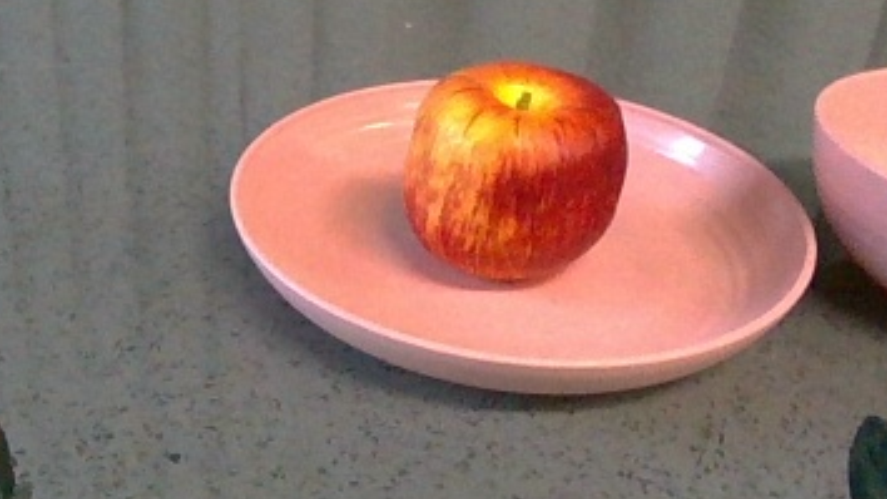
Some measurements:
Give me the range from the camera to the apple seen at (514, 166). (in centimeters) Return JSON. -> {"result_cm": 29.5}
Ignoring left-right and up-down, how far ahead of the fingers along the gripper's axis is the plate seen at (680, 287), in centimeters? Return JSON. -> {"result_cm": 19.9}
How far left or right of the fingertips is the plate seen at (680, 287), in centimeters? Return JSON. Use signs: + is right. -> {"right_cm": 11.0}
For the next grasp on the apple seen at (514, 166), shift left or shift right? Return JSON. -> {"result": "right"}
